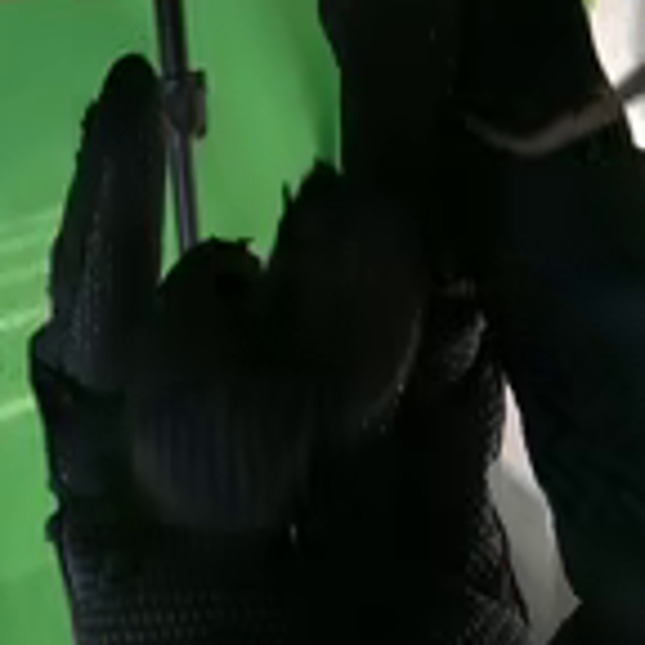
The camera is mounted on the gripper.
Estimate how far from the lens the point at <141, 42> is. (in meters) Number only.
1.109
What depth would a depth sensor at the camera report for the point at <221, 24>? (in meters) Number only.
1.145
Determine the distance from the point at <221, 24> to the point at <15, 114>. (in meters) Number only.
0.454
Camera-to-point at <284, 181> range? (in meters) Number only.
1.252
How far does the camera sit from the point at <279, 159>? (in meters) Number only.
1.239
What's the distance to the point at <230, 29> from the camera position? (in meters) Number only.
1.155
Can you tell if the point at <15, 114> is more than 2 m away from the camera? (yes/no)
No.
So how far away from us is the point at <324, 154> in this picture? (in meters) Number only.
1.280
